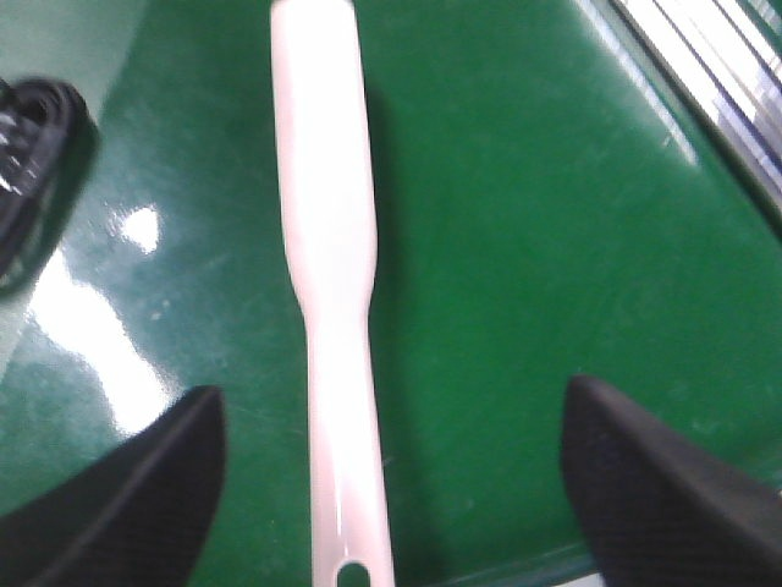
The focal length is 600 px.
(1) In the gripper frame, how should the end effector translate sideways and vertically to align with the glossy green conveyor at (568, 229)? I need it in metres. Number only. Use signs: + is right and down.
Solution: (0.098, 0.025)
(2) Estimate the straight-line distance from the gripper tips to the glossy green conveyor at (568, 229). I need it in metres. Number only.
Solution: 0.234
